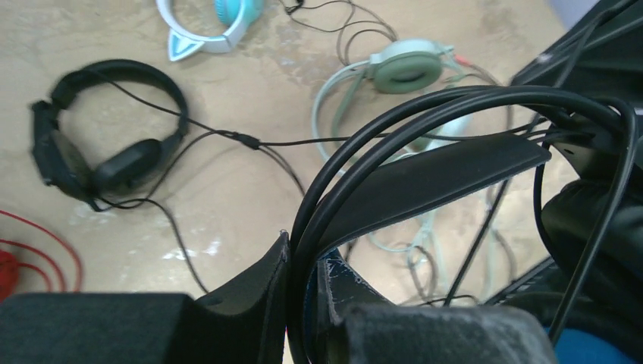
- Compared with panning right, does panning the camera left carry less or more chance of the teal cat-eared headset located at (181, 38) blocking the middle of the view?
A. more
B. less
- A
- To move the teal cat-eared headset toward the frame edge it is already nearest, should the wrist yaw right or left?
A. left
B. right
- B
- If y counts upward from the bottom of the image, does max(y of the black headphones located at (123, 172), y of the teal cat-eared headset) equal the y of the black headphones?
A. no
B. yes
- A
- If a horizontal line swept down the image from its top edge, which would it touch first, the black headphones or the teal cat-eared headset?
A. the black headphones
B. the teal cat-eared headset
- B
